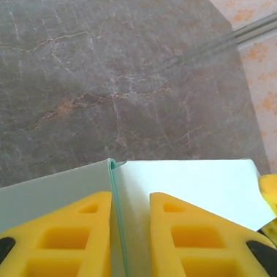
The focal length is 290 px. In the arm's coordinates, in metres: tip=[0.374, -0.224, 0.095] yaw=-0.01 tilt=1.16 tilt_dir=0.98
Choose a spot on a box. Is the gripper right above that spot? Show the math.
Box: at (187, 178)
Going straight down, the gripper lands at: (128, 208)
Offset right in the image ≈ 0.030 m
Offset up in the image ≈ 0.012 m
Image right, in the arm's axes = (cos(yaw), sin(yaw)) = (cos(-0.01), sin(-0.01)) = (1.000, -0.010)
Image up, in the arm's axes = (-sin(yaw), cos(yaw)) = (0.010, 1.000)
Move = offset right × image right + offset up × image up = 0.030 × (1.000, -0.010) + 0.012 × (0.010, 1.000) = (0.030, 0.012) m
Goal = tip + move = (0.374, -0.224) + (0.030, 0.012) = (0.404, -0.212) m
Distance to move = √(0.030² + 0.012²) = 0.032 m
Lined up (within 0.02 m)? 0.032 ≥ 0.02, so no
